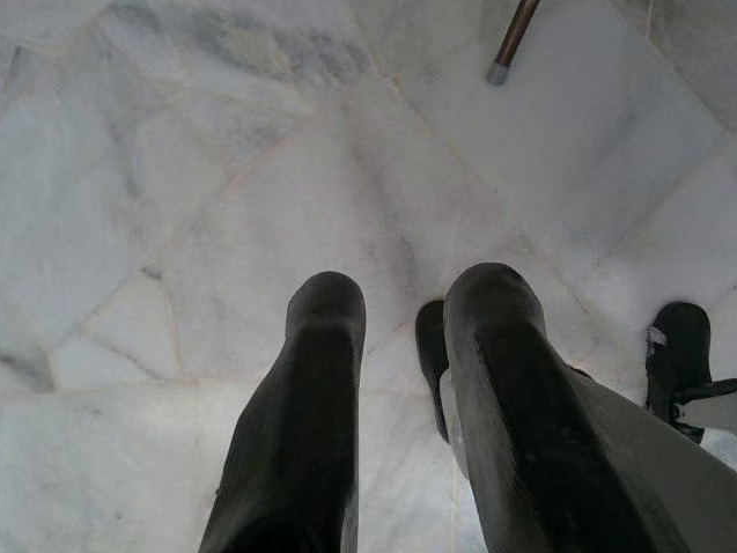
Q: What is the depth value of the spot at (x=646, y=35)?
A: Roughly 56.0 centimeters
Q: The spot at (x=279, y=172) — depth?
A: Roughly 59.3 centimeters
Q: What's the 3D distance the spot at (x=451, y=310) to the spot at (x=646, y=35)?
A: Roughly 63.6 centimeters
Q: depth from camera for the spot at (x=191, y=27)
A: Roughly 59.9 centimeters
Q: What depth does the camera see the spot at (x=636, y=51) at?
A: Roughly 56.0 centimeters
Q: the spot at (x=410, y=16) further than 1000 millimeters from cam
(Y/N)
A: N
